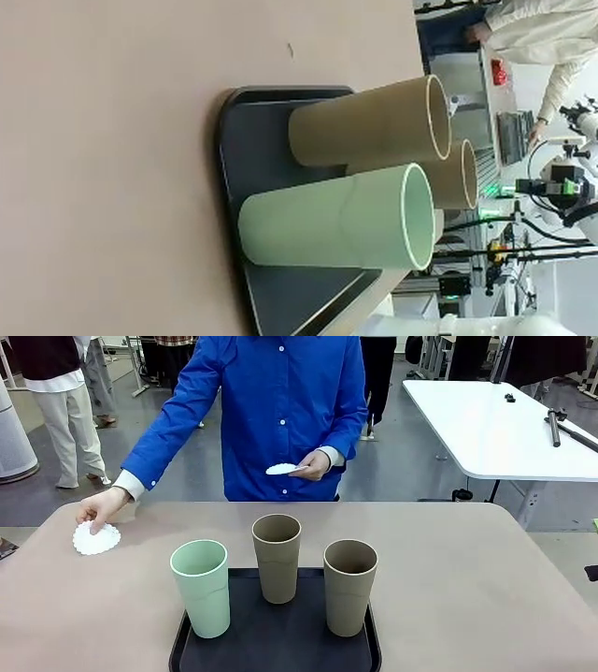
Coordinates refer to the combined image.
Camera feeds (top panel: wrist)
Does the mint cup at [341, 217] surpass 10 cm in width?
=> no
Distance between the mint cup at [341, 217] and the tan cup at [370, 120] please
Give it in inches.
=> about 5.4 in
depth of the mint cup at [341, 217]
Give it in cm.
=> about 42.0 cm
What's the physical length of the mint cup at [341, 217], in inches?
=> about 6.8 in
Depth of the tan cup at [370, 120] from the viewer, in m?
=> about 0.515 m
